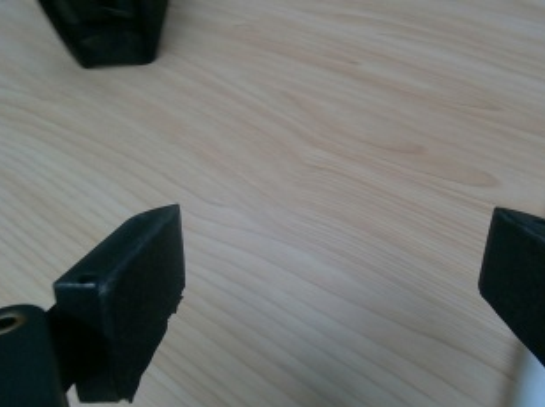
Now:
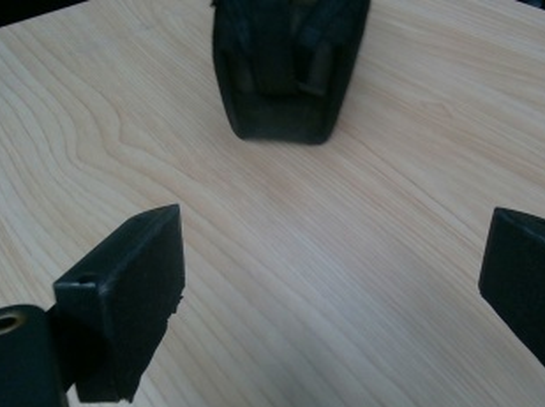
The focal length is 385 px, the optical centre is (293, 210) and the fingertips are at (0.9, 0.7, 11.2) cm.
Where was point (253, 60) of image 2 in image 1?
out of view
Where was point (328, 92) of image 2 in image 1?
[138, 15]
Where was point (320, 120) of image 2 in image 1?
[141, 42]
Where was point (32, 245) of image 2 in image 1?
out of view
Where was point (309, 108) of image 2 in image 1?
[129, 32]
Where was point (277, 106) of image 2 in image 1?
[103, 34]
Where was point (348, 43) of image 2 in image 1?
out of view
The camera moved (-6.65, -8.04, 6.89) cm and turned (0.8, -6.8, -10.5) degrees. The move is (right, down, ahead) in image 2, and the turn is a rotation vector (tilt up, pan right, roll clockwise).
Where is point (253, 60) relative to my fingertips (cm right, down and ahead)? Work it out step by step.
In image 1: out of view, so can't triangulate
Depth: about 18.0 cm
Right of the camera = (x - centre x) * depth / focal length = (253 - 293) * 18.0 / 385 = -1.9 cm
Down from the camera = (y - centre y) * depth / focal length = (60 - 210) * 18.0 / 385 = -7.0 cm
Offset = (right, down, depth) - fingertips = (-1.9, -7.0, 18.0) - (0.9, 0.7, 11.2) = (-2.8, -7.7, 6.8) cm
Between the fingers? no
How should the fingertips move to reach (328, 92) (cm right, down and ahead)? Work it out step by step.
In image 1: (138, 15)
Lens distortion: small
With the camera's turn undone = (138, 15) rotated by (-0.8, 6.8, 10.5) degrees = (225, 8)
Shift in x = 225 - 328 = -103 px
Pixels from centre = 225 - 293 = -68 px
Depth = (focal length * move right - pixels from centre * move ahead) / shift = (385 * (-6.65) - (-68) * 6.89) / (-103) = (-2560.25 - (-468.52)) / (-103) = -2091.73 / (-103) = 20.3 cm
Right of the camera = (x - centre x) * depth / focal length = (328 - 293) * 20.3 / 385 = 1.8 cm
Down from the camera = (y - centre y) * depth / focal length = (92 - 210) * 20.3 / 385 = -6.2 cm
Offset = (right, down, depth) - fingertips = (1.8, -6.2, 20.3) - (0.9, 0.7, 11.2) = (0.9, -6.9, 9.1) cm
Between the fingers? no
